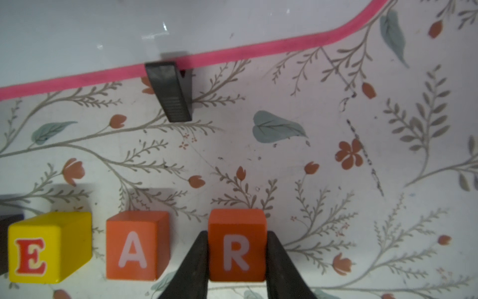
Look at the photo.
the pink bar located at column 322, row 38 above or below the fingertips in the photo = Above
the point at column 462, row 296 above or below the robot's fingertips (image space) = Below
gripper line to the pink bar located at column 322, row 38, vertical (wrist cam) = Up: 95 millimeters
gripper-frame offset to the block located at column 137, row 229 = Left: 55 millimeters / up: 9 millimeters / forward: 0 millimeters
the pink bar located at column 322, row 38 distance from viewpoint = 83 millimeters
